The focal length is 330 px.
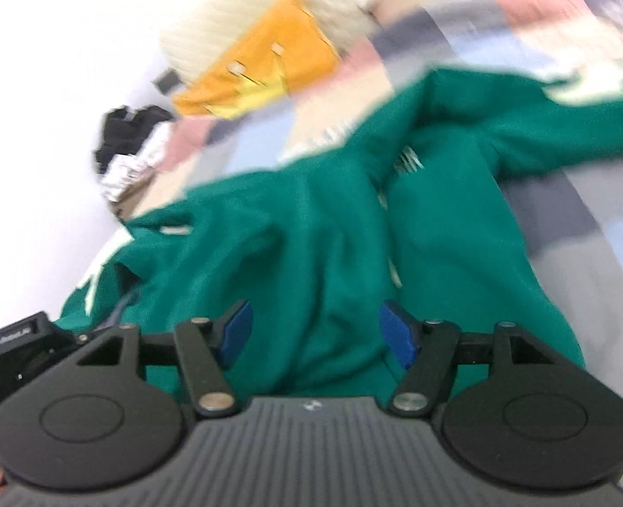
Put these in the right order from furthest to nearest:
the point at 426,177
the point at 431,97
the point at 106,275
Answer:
the point at 106,275 → the point at 431,97 → the point at 426,177

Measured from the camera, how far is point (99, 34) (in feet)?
3.666

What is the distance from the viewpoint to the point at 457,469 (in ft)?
0.136

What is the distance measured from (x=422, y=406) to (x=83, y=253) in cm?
147.1

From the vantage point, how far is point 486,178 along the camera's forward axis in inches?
9.41

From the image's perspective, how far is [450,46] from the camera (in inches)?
23.65

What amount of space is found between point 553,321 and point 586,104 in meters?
0.270

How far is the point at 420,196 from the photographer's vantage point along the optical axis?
0.280 metres

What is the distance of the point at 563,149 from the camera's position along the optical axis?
246mm

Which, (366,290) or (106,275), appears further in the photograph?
(106,275)

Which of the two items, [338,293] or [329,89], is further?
[329,89]

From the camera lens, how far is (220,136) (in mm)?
921

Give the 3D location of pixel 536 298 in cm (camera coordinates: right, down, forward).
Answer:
(12.8, 2.8, 15.6)

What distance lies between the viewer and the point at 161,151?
3.931ft

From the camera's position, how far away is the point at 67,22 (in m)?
1.046

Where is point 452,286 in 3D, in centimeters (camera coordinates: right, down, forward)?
(9.7, 2.4, 21.6)

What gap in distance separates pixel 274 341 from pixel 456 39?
0.755m

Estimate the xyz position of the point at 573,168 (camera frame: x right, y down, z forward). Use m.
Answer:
(0.267, -0.080, 0.251)

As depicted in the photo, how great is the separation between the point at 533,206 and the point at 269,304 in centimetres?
25.5

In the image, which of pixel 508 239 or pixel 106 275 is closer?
pixel 508 239

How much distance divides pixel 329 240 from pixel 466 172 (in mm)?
135

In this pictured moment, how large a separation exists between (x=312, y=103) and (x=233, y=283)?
60.7cm

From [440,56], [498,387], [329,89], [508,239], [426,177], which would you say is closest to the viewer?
[498,387]
